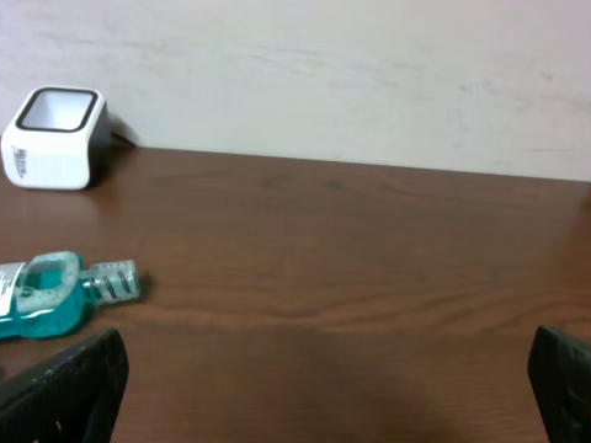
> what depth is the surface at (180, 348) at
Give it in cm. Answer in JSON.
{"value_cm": 29.2}
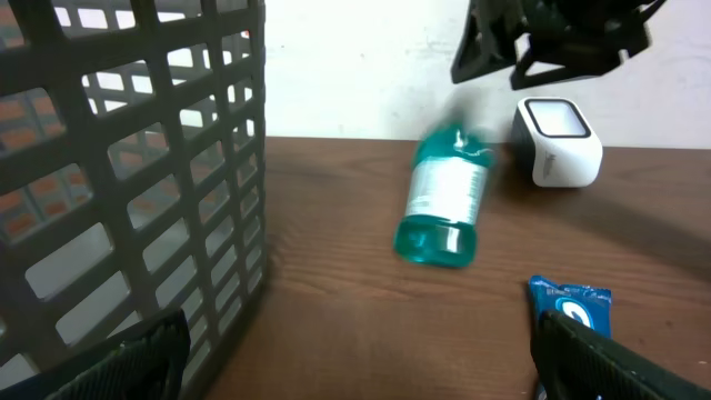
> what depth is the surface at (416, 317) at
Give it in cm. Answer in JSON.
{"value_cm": 30.1}
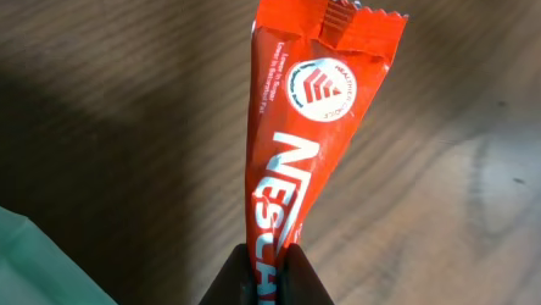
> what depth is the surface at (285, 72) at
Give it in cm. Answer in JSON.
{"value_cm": 8.5}
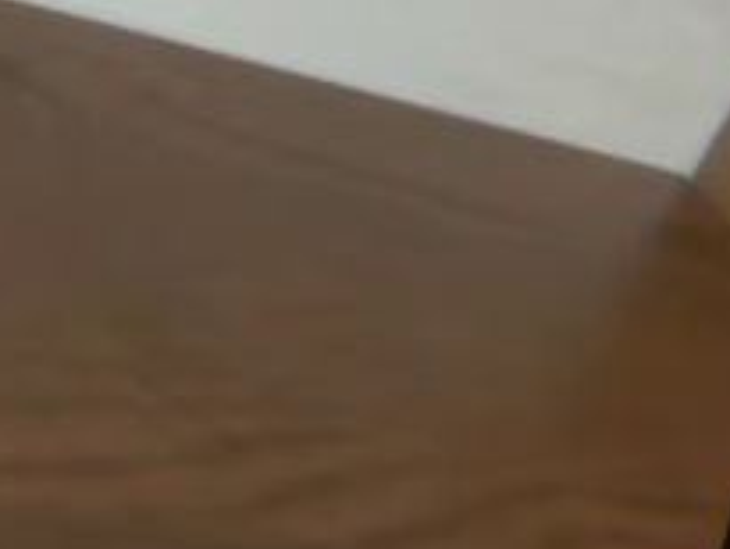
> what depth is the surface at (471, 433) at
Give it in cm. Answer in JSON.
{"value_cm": 43.7}
